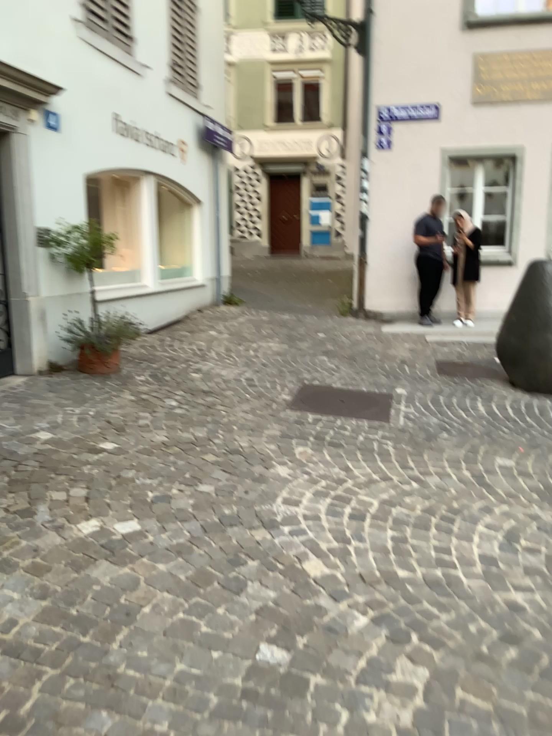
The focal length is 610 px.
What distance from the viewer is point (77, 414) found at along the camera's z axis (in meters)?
4.34

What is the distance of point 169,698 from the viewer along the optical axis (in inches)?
72.2

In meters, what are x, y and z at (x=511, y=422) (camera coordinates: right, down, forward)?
(1.90, 0.46, 4.91)

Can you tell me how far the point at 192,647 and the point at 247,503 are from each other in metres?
1.13

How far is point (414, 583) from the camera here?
258cm

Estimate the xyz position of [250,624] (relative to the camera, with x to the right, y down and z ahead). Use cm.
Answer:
(-10, 94, 220)

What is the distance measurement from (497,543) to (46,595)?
6.89 ft

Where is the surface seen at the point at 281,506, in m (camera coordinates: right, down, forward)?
(0.02, 0.73, 3.16)

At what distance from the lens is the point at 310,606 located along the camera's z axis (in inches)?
92.0

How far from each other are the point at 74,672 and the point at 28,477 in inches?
60.1

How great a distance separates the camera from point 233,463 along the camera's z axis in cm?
368

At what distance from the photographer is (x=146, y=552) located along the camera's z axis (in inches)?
102

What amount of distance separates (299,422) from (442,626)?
7.74 feet

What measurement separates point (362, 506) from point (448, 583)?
71 centimetres

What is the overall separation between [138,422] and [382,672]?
2.67m

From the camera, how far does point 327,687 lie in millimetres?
1939

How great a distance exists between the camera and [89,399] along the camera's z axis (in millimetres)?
4715

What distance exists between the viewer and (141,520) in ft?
9.34
